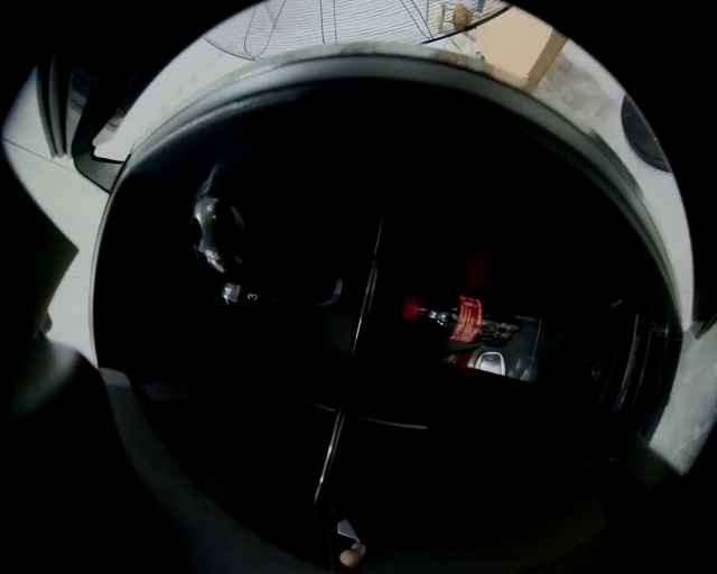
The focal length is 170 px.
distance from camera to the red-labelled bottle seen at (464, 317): 175 millimeters.
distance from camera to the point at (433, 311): 198 millimeters.
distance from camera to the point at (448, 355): 239 millimeters.
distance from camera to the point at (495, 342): 181 millimeters.
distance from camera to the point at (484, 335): 181 millimeters.
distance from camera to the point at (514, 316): 171 millimeters.
